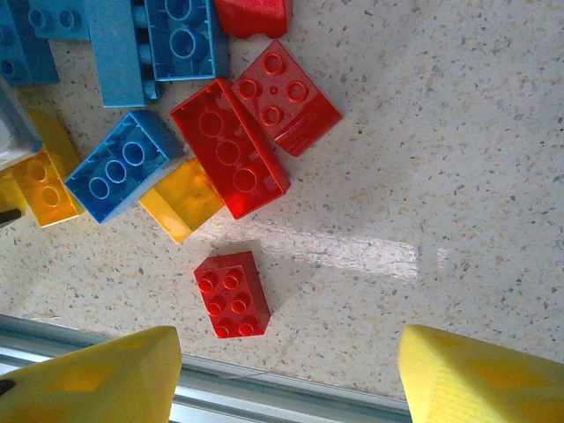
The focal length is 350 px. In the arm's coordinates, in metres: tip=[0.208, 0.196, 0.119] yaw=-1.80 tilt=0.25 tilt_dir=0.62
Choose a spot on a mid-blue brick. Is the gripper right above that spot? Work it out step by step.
Mid-blue brick: pixel (119, 167)
Where the gripper would land: (324, 220)
Offset right in the picture ~ -0.113 m
Offset up in the picture ~ 0.032 m
Picture right, in the arm's axes = (cos(yaw), sin(yaw)) = (cos(-1.80), sin(-1.80)) = (-0.227, -0.974)
Picture up, in the arm's axes = (-sin(yaw), cos(yaw)) = (0.974, -0.227)
Move = offset right * picture right + offset up * picture up = -0.113 * (-0.227, -0.974) + 0.032 * (0.974, -0.227) = (0.057, 0.103) m
Goal = tip + move = (0.208, 0.196) + (0.057, 0.103) = (0.265, 0.299) m
Length of the move = sqrt(0.057**2 + 0.103**2) = 0.118 m
Lined up (within 0.02 m)? 0.118 >= 0.02, so no
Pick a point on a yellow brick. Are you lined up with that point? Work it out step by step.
Yellow brick: pixel (181, 203)
Where the gripper would land: (324, 220)
Offset right in the picture ~ -0.072 m
Offset up in the picture ~ 0.016 m
Picture right, in the arm's axes = (cos(yaw), sin(yaw)) = (cos(-1.80), sin(-1.80)) = (-0.227, -0.974)
Picture up, in the arm's axes = (-sin(yaw), cos(yaw)) = (0.974, -0.227)
Move = offset right * picture right + offset up * picture up = -0.072 * (-0.227, -0.974) + 0.016 * (0.974, -0.227) = (0.032, 0.066) m
Goal = tip + move = (0.208, 0.196) + (0.032, 0.066) = (0.240, 0.262) m
Length of the move = sqrt(0.032**2 + 0.066**2) = 0.073 m
Lined up (within 0.02 m)? 0.073 >= 0.02, so no
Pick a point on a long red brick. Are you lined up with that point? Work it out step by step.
Long red brick: pixel (231, 159)
Where the gripper would land: (324, 220)
Offset right in the picture ~ -0.045 m
Offset up in the picture ~ 0.038 m
Picture right, in the arm's axes = (cos(yaw), sin(yaw)) = (cos(-1.80), sin(-1.80)) = (-0.227, -0.974)
Picture up, in the arm's axes = (-sin(yaw), cos(yaw)) = (0.974, -0.227)
Move = offset right * picture right + offset up * picture up = -0.045 * (-0.227, -0.974) + 0.038 * (0.974, -0.227) = (0.047, 0.035) m
Goal = tip + move = (0.208, 0.196) + (0.047, 0.035) = (0.255, 0.231) m
Length of the move = sqrt(0.047**2 + 0.035**2) = 0.059 m
Lined up (within 0.02 m)? 0.059 >= 0.02, so no
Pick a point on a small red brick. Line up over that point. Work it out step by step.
Small red brick: pixel (231, 293)
Where the gripper would land: (324, 220)
Offset right in the picture ~ -0.052 m
Offset up in the picture ~ -0.042 m
Picture right, in the arm's axes = (cos(yaw), sin(yaw)) = (cos(-1.80), sin(-1.80)) = (-0.227, -0.974)
Picture up, in the arm's axes = (-sin(yaw), cos(yaw)) = (0.974, -0.227)
Move = offset right * picture right + offset up * picture up = -0.052 * (-0.227, -0.974) + (-0.042) * (0.974, -0.227) = (-0.029, 0.060) m
Goal = tip + move = (0.208, 0.196) + (-0.029, 0.060) = (0.179, 0.256) m
Length of the move = sqrt((-0.029)**2 + 0.060**2) = 0.067 m
Lined up before moving (within 0.02 m)? 0.067 >= 0.02, so no
